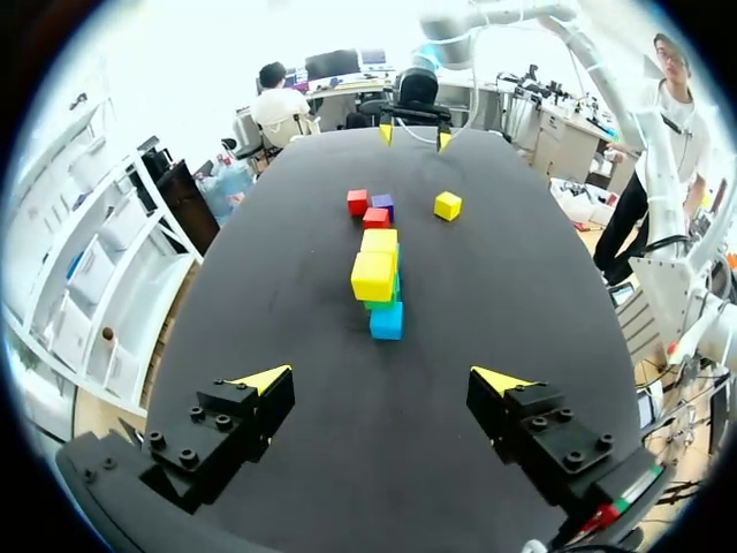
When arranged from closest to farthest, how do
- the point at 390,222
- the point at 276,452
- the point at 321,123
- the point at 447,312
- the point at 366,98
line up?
the point at 276,452
the point at 447,312
the point at 390,222
the point at 366,98
the point at 321,123

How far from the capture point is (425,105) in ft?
1.210

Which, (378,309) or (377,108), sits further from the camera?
(377,108)

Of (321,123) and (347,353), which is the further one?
(321,123)

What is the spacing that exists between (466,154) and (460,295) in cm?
41.7

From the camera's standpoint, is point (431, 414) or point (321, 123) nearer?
point (431, 414)

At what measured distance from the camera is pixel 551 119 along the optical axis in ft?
4.003

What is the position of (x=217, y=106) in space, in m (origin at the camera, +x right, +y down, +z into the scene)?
(-1.719, -1.849, 1.611)

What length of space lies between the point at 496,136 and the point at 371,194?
0.522 m

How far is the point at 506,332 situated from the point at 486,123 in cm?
292.0

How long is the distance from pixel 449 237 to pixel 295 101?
1944mm

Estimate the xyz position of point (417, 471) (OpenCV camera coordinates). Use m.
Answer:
(0.034, 0.170, 0.166)

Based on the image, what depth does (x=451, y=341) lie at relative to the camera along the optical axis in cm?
24.3

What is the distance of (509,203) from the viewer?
0.385 meters

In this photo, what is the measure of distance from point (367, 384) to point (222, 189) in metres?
2.094

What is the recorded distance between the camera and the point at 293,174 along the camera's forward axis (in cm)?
50.4

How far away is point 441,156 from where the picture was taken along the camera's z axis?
504 millimetres

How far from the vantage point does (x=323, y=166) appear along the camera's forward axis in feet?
1.680

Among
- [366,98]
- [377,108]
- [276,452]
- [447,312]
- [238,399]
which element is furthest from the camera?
[366,98]

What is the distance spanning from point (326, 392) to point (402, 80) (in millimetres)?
504

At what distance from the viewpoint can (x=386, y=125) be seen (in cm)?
35.9

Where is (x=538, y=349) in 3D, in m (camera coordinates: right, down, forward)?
(0.179, 0.077, 0.224)

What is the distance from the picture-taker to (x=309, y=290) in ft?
0.978
